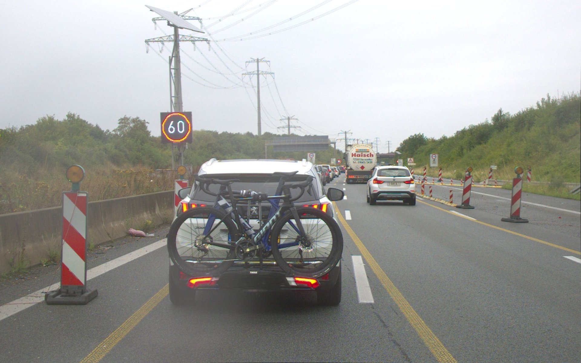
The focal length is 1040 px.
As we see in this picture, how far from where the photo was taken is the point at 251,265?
955 cm

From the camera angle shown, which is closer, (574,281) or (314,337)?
(314,337)

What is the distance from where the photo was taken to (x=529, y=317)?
10.5 m

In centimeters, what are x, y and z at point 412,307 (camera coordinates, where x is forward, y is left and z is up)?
(1112, -133, -138)

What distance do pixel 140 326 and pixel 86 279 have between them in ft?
6.41

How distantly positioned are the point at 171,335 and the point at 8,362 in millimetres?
1681

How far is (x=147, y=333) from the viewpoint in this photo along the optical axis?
9.30 metres

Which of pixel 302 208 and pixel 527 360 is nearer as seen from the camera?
pixel 527 360

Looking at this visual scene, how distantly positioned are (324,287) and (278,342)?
825 mm

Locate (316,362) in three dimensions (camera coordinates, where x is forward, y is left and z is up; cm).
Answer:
(832, -23, -147)

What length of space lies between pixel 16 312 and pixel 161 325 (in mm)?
1743

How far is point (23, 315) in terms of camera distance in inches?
425

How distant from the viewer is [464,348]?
857cm

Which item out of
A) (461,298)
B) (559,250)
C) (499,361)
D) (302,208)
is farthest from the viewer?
(559,250)

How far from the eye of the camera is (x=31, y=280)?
13.3 metres

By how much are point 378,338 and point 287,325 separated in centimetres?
87

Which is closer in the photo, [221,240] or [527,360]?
[527,360]

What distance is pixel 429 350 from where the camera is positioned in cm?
864

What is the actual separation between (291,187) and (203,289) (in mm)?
2538

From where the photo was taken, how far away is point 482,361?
8.09 meters

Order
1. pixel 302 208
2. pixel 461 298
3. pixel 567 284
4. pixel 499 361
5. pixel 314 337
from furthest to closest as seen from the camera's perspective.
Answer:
pixel 567 284
pixel 461 298
pixel 302 208
pixel 314 337
pixel 499 361

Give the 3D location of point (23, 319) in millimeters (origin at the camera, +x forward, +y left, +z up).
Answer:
(10833, 2772, -1472)

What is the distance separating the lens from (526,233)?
76.0 ft
